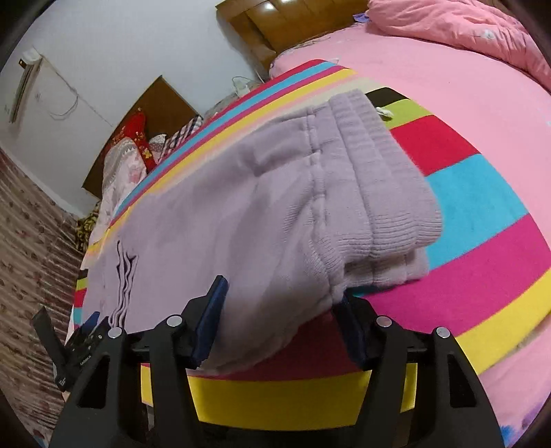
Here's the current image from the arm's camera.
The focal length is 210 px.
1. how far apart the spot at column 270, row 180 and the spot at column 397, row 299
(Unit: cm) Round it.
12 centimetres
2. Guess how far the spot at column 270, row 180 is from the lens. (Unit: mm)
160 millimetres
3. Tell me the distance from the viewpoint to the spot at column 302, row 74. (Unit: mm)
350 millimetres
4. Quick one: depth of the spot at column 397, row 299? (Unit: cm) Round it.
10 centimetres
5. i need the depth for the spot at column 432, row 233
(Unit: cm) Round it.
8 centimetres
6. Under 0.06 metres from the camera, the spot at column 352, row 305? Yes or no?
no
